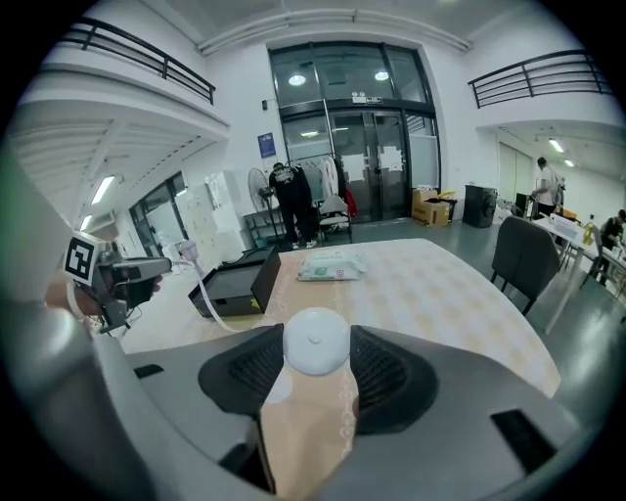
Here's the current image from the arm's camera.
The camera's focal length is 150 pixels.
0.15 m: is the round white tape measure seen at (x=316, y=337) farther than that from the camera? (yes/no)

No

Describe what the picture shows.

A gripper holds a round white object above a table with a pack of wipes and an open black box, in a large white-walled room with people in the background.

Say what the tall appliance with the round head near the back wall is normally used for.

Blowing air to cool people

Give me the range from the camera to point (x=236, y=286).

0.35 m or so.

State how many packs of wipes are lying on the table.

One

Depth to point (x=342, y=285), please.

Estimated at 0.39 m.

